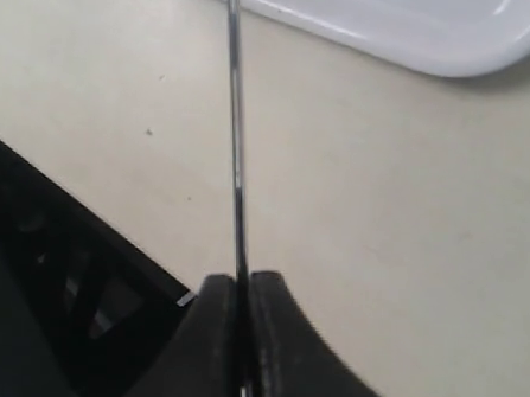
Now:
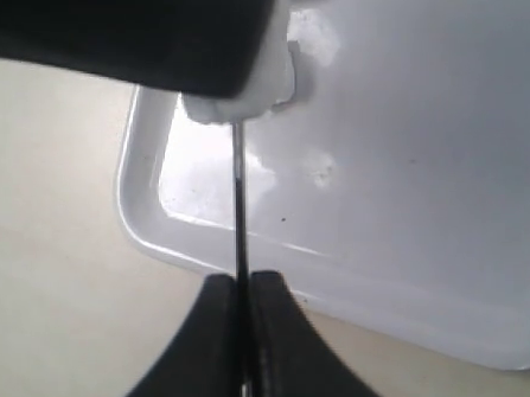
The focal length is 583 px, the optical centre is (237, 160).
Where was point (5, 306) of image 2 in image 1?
[4, 16]
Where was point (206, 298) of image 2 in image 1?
on the gripper
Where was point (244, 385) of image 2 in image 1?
on the gripper
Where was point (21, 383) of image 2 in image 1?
[14, 87]
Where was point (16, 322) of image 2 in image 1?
[12, 32]
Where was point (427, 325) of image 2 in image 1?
[391, 37]
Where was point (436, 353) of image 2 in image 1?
[394, 69]
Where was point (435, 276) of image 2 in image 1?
out of view
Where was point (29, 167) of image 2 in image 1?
out of view
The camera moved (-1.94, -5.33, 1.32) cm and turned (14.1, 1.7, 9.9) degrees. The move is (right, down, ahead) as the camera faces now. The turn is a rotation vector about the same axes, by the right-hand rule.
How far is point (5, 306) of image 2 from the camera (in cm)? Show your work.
Match in image 1: (4, 16)
Lens distortion: small
Corrected for the turn = (4, 16) rotated by (-14.1, -1.7, -9.9) degrees = (-20, 204)
Parallax in y = 204 − 306 = -102 px
Pixels from centre = 204 − 160 = 44 px
Depth = (focal length × move down − pixels from centre × move ahead) / parallax = (583 × (-5.33) − 44 × 1.32) / (-102) = (-3107.39 − 58.08) / (-102) = -3165.47 / (-102) = 31.0 cm
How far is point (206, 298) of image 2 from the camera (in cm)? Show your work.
Match in image 1: it moves with the camera, so can't triangulate
Estimated depth ≈ 10.4 cm
